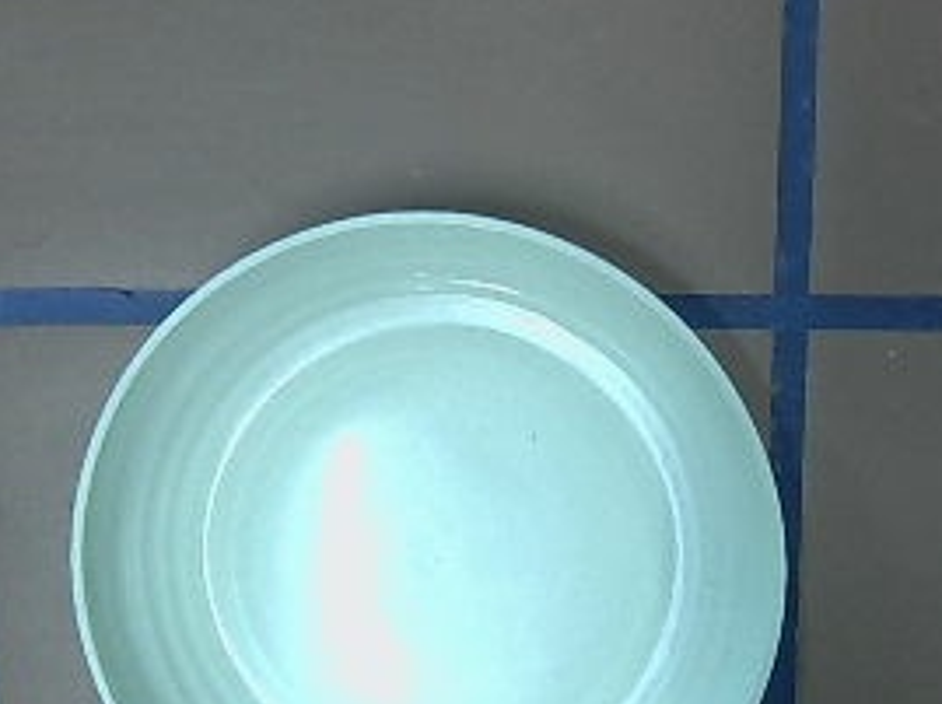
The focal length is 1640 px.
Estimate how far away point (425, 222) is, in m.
0.434
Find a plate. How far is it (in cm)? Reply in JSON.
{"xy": [428, 509], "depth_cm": 46.7}
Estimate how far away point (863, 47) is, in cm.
44.7
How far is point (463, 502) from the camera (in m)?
0.466
